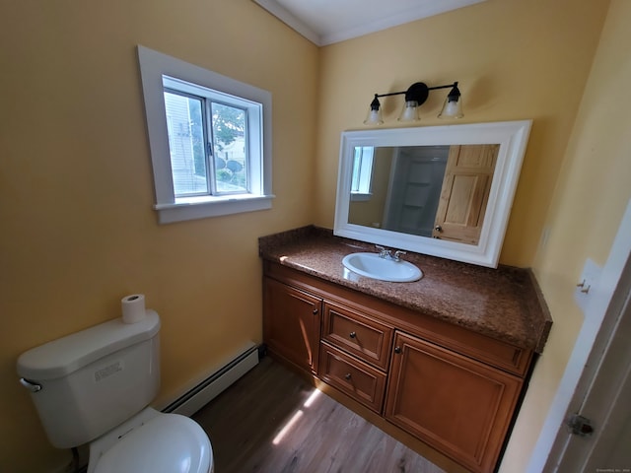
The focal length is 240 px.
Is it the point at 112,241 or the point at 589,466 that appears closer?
the point at 589,466

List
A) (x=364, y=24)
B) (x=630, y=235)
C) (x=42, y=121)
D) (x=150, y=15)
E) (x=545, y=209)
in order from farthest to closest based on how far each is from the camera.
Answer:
(x=364, y=24) → (x=545, y=209) → (x=150, y=15) → (x=42, y=121) → (x=630, y=235)

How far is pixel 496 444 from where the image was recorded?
104 centimetres

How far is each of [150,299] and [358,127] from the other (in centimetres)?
160

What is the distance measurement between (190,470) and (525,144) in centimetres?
191

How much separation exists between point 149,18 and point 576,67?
1811 millimetres

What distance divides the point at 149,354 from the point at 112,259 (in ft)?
1.41

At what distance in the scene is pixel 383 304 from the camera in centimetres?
122

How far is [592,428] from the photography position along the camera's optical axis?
1.77 feet

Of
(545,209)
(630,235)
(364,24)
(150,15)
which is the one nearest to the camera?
(630,235)

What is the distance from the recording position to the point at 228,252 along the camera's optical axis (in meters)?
1.47

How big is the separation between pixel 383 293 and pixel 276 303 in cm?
82

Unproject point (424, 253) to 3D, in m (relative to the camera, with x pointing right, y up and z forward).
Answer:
(0.69, -0.11, 1.54)

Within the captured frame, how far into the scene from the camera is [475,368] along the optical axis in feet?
3.37

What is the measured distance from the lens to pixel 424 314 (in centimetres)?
111

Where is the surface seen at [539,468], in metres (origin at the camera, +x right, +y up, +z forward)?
(0.59, -0.61, 0.64)

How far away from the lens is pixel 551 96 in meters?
1.13

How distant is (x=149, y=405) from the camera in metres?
1.20

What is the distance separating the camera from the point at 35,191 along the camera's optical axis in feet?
2.69

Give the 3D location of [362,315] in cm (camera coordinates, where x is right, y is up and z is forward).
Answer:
(25, -42, 130)

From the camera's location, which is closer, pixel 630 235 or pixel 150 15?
pixel 630 235

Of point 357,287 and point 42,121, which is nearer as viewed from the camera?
point 42,121

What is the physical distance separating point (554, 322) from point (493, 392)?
16.3 inches
